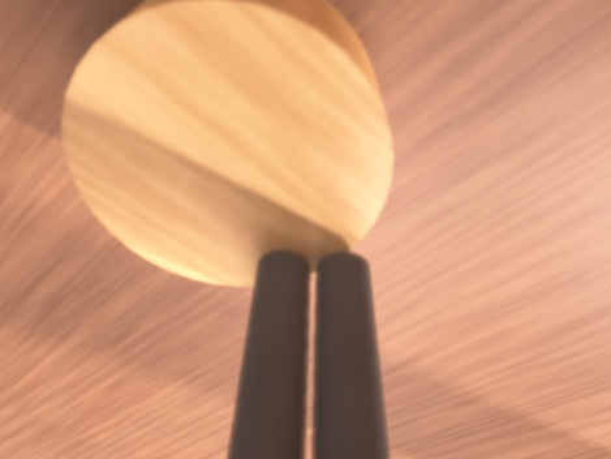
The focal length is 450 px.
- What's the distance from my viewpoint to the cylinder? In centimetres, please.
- approximately 7.3 centimetres
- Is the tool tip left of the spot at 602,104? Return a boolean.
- true
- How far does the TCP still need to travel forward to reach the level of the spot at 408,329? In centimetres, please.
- approximately 2.4 centimetres
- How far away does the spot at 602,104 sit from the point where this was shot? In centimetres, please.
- approximately 9.4 centimetres
